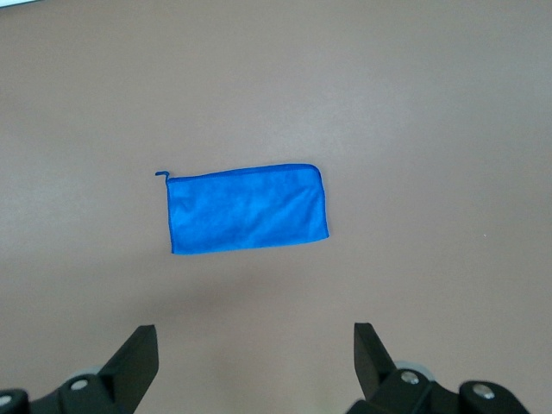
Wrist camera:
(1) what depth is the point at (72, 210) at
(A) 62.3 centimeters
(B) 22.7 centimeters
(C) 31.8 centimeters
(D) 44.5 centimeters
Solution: A
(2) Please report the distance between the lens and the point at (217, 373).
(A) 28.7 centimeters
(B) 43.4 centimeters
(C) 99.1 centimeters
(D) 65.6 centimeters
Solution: D
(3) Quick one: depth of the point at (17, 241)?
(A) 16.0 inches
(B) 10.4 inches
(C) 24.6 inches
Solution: C
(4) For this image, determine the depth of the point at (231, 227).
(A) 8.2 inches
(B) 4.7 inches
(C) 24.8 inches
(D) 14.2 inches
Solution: C
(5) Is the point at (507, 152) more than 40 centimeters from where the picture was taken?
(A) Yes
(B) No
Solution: A
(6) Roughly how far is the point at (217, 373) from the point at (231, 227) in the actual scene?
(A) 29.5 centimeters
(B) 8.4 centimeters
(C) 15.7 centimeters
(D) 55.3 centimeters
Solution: A
